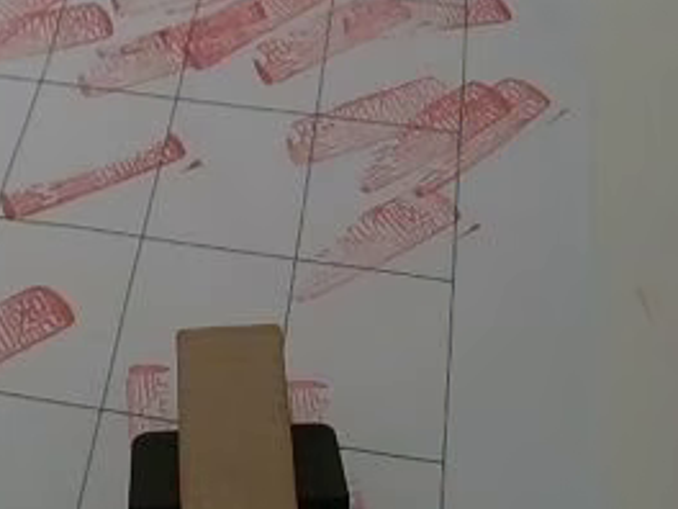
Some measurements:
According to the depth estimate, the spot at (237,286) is 21 centimeters from the camera.
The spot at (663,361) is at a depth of 22 centimeters.
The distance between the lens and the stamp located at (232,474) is 16 centimeters.
